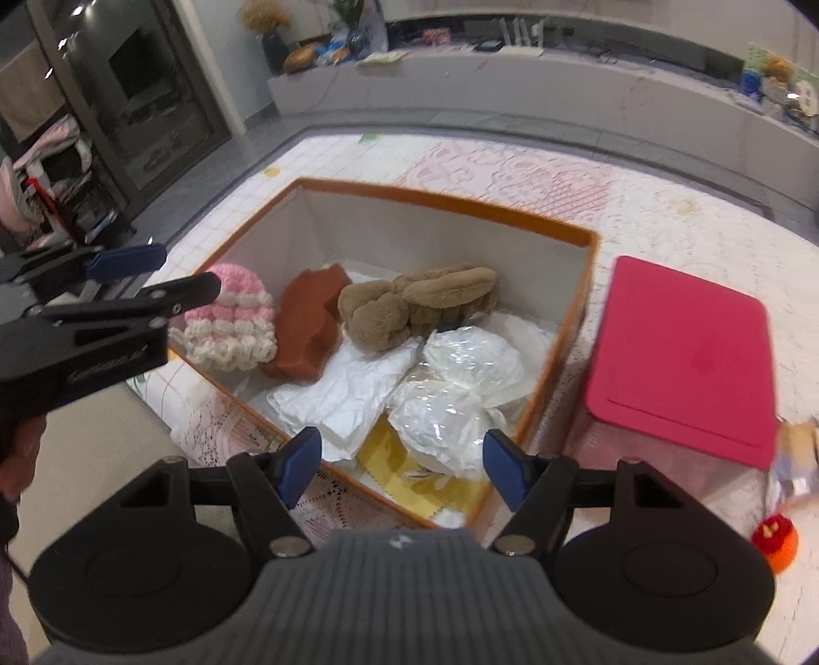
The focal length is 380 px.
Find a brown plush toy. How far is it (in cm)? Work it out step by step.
Position in the image: (382, 312)
Edge pixels: (343, 322), (495, 293)
Apparent span = √((495 - 343)² + (322 - 293)²) = 155 px
Physical span ≈ 11.9 cm
Depth = focal length · physical span / apparent span = 380 · 11.9 / 155 = 29.2 cm
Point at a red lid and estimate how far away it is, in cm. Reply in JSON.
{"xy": [684, 363], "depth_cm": 16.8}
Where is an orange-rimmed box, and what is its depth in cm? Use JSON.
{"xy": [382, 231], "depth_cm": 37.0}
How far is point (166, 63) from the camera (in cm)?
163.4
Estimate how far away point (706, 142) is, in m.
1.045
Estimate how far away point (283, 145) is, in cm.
189.1
